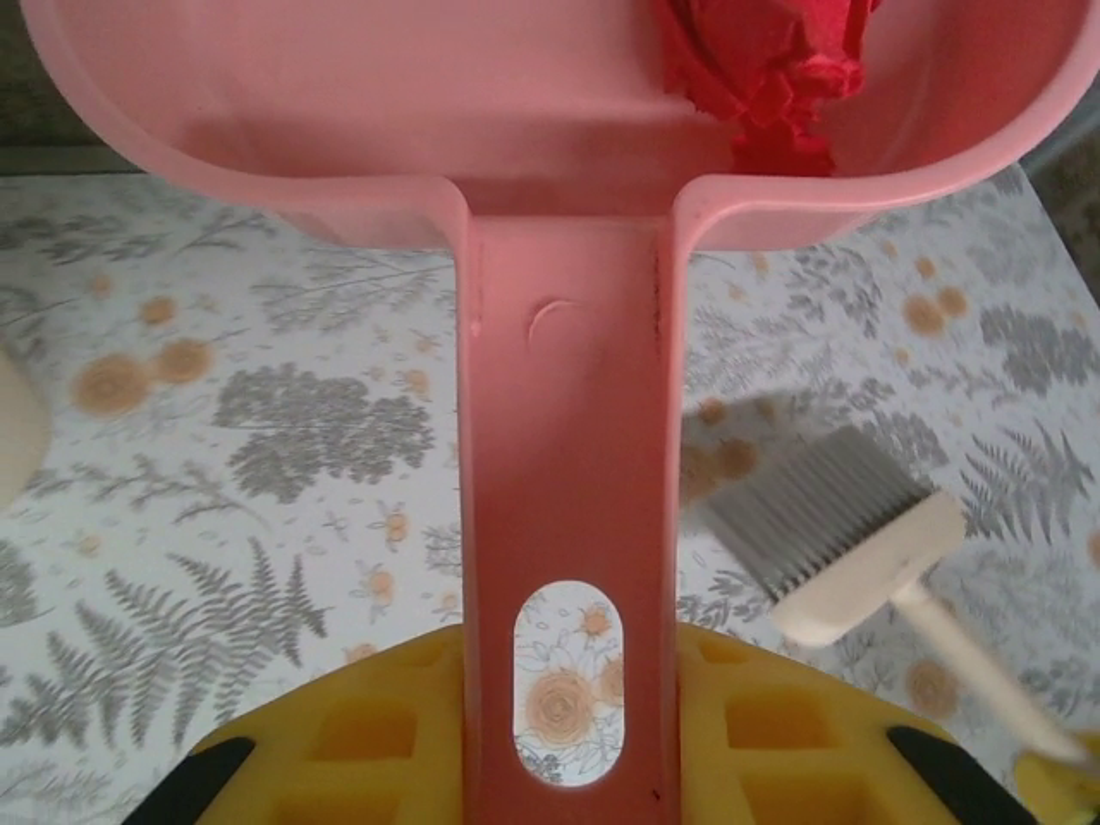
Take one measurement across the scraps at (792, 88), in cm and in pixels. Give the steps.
Physical size ~ 3.0 cm
Edges: (669, 88), (860, 88)
Size in pixels = 860 - 669 = 191 px
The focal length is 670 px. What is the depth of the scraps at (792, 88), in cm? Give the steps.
Depth = focal length * physical size / size in pixels = 670 * 3.0 / 191 = 10.5 cm
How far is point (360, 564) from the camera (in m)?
0.393
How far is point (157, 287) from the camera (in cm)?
42.3
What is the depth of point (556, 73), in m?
0.112
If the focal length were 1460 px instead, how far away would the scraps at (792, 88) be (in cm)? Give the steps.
Depth = focal length * physical size / size in pixels = 1460 * 3.0 / 191 = 22.9 cm
